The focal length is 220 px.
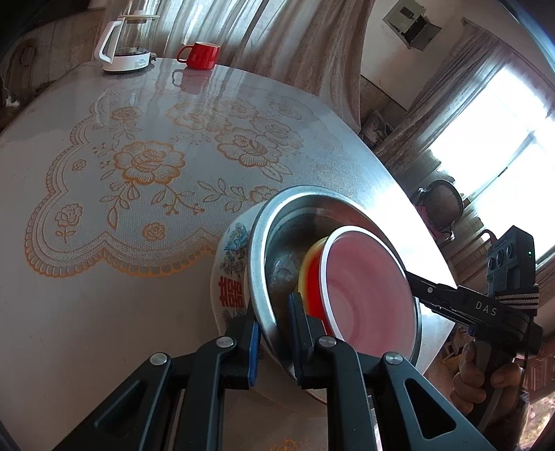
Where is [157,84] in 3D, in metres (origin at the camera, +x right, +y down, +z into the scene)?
(-0.261, -0.320, 0.353)

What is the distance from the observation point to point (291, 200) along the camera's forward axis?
15.5cm

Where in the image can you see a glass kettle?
[125,45]

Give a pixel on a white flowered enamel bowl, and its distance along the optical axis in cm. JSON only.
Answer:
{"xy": [230, 278], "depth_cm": 14.1}

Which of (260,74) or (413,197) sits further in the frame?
(413,197)

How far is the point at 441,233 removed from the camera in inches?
67.77

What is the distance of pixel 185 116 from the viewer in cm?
31.0

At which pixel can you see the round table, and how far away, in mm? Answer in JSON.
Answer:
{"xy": [99, 313], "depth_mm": 111}

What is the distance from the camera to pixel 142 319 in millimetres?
128

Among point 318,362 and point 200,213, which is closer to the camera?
point 318,362

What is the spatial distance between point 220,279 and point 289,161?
262 mm

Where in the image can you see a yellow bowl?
[304, 267]

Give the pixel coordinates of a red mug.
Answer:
[201,55]

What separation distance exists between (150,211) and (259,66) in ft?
5.92

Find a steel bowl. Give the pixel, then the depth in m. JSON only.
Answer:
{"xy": [293, 236], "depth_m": 0.176}

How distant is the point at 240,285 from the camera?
141 mm

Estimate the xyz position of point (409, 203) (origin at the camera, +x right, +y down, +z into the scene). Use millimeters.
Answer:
(388, -72, 554)

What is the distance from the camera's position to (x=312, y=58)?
1.36 meters

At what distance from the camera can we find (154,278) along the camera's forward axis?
151 mm

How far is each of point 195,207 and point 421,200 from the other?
2193 mm

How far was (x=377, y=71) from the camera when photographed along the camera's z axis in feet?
6.18

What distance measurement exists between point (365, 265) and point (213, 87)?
50.7 centimetres

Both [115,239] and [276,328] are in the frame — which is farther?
[115,239]
